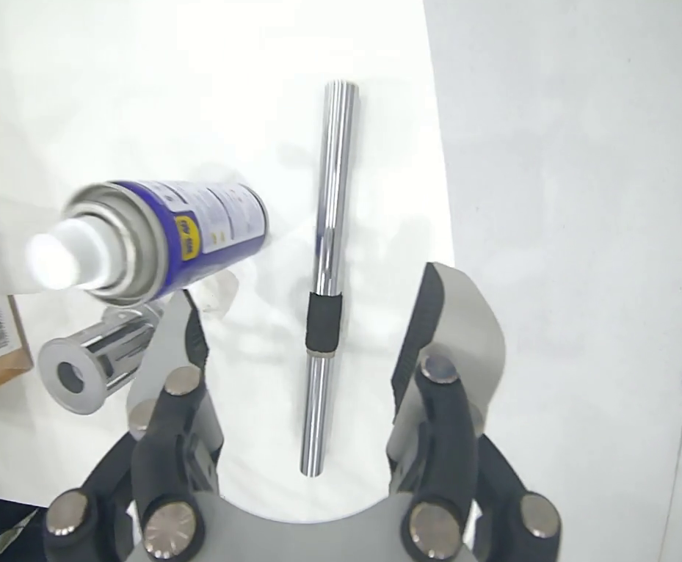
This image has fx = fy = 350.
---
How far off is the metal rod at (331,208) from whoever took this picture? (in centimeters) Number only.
17.8
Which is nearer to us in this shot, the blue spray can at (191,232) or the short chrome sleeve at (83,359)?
blue spray can
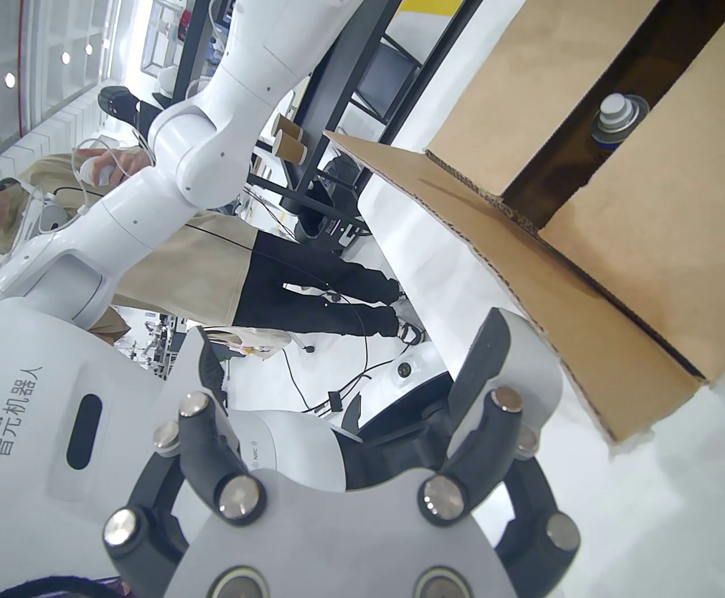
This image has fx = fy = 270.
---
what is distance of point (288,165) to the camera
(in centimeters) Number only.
95.3
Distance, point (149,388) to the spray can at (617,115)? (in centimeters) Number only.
53.8
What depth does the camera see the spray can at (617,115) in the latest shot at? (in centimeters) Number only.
19.2
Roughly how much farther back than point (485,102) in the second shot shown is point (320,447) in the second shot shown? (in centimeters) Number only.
27.9
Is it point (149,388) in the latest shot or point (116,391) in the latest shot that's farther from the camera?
point (149,388) in the latest shot
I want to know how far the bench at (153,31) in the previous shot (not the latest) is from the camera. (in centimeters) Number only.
18.0
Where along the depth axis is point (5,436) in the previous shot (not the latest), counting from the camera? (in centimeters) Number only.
31.0
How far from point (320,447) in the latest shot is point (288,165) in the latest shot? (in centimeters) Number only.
88.8
